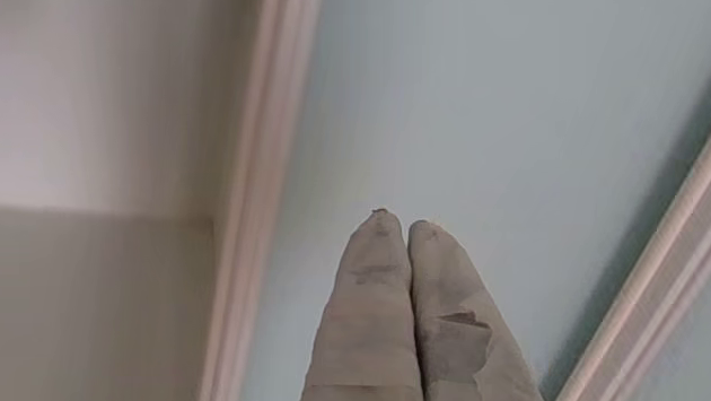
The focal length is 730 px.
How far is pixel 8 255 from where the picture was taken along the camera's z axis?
80.9cm

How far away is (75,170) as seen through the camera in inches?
30.32

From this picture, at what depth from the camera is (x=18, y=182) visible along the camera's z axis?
770mm

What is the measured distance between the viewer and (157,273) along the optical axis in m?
0.848

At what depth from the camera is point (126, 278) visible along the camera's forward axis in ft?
2.751

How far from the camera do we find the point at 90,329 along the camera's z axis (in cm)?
75.1
